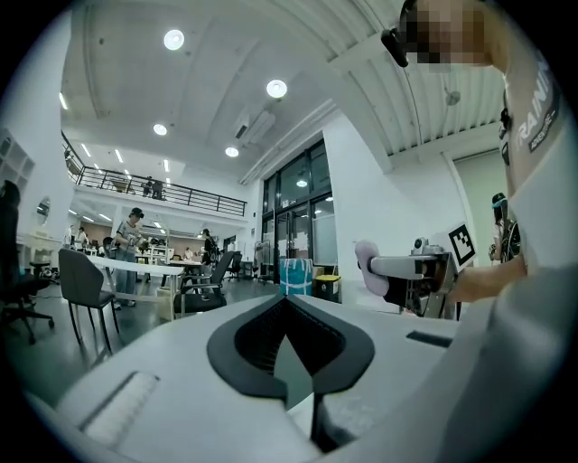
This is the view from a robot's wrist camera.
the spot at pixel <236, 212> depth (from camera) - 630 cm
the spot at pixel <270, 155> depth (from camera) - 497 cm
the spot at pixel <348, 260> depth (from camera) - 252 cm
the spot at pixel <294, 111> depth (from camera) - 378 cm
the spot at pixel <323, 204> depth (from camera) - 361 cm
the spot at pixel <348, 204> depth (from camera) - 268 cm
